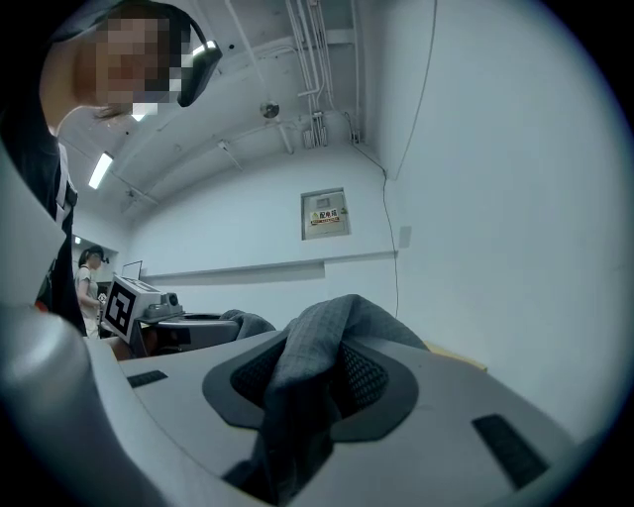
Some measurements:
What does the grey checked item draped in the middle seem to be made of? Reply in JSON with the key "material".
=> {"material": "fabric"}
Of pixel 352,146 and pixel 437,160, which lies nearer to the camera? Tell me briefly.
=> That would be pixel 437,160.
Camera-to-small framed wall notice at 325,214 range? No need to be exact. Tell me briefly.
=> 142 cm.
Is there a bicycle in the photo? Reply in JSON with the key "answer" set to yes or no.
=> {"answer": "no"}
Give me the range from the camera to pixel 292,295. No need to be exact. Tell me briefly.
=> Its depth is about 142 cm.
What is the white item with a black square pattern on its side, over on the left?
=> A cube with a printed marker
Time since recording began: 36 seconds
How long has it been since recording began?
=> It has been 36 seconds since recording began.
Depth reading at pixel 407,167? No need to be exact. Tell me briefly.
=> Somewhere near 94 cm.
